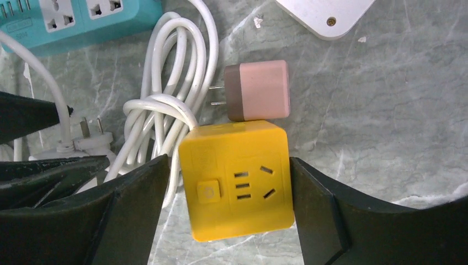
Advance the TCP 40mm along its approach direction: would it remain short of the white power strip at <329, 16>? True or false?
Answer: true
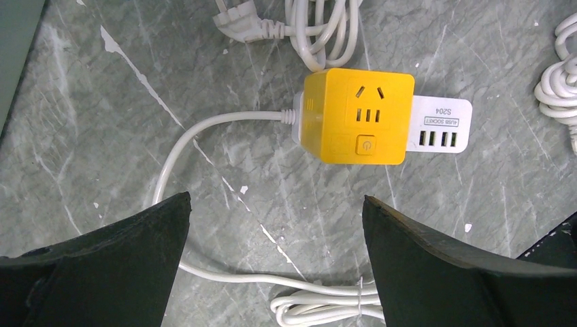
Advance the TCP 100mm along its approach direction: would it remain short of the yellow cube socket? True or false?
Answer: false
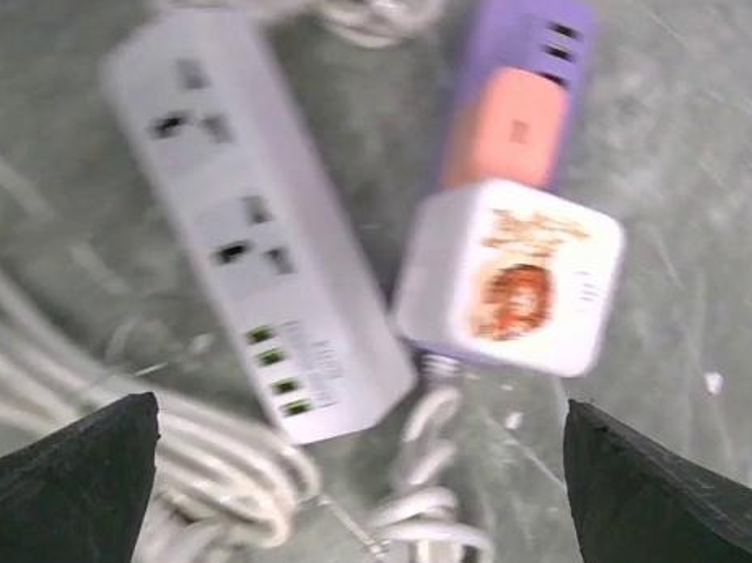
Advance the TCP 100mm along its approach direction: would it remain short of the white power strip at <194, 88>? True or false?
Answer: true
